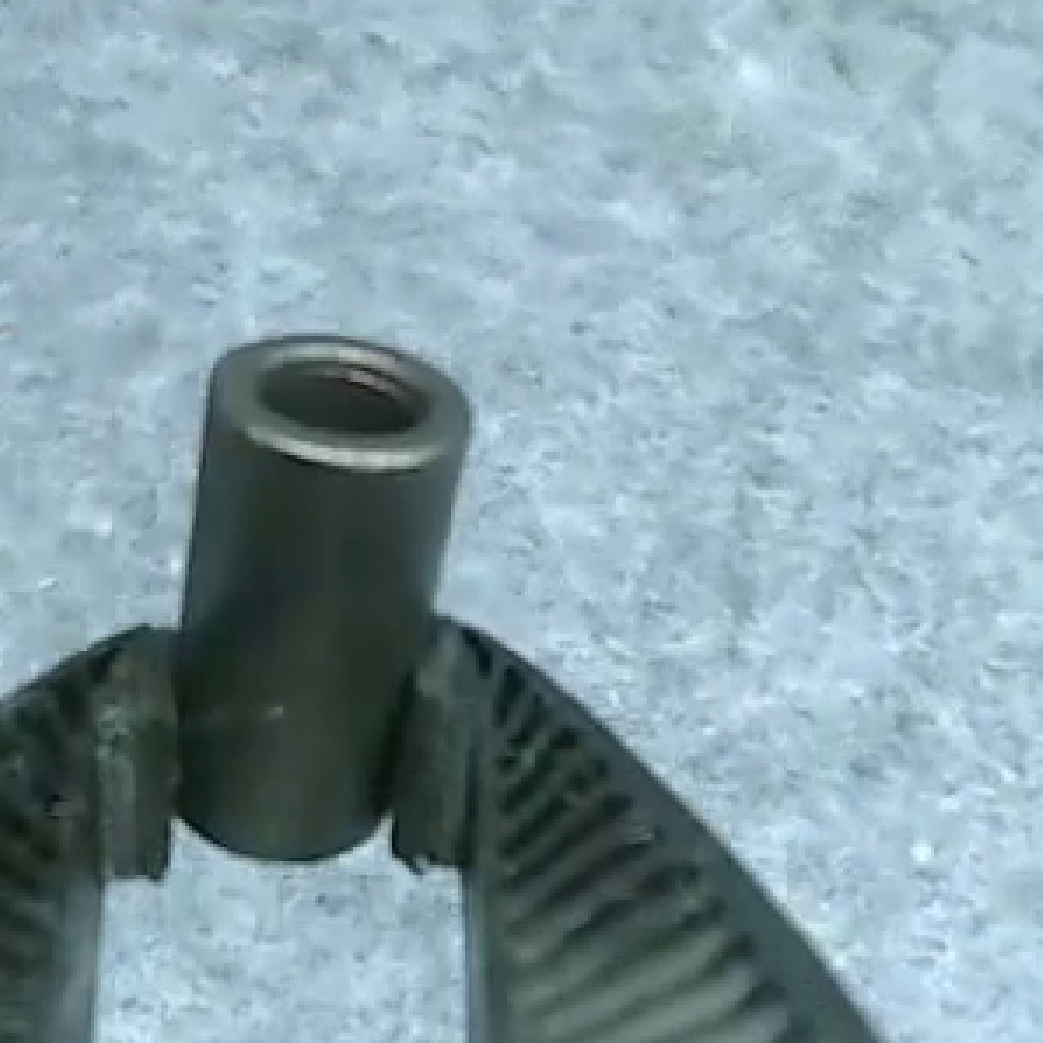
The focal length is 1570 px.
Input: What's the distance from my viewpoint to the sleeve?
A. 106 mm B. 930 mm C. 219 mm D. 451 mm
Output: A
Input: Tell me how wide the sleeve is. I need it in millimetres. A rough figure will do.
Output: 18 mm.
Input: Give me a length estimate for the sleeve.
A. 183 mm B. 392 mm C. 40 mm D. 85 mm
Output: C
